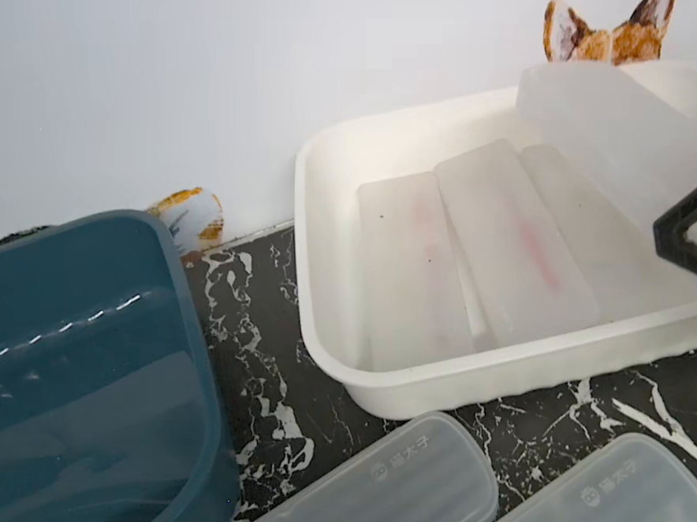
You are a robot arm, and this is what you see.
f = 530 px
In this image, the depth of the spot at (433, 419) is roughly 32 centimetres.
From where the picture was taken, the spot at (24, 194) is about 48 centimetres away.
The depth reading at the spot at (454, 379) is 28 centimetres.
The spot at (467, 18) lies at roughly 46 centimetres from the camera.
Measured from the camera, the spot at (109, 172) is 48 centimetres away.
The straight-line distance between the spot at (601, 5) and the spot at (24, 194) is 50 centimetres.
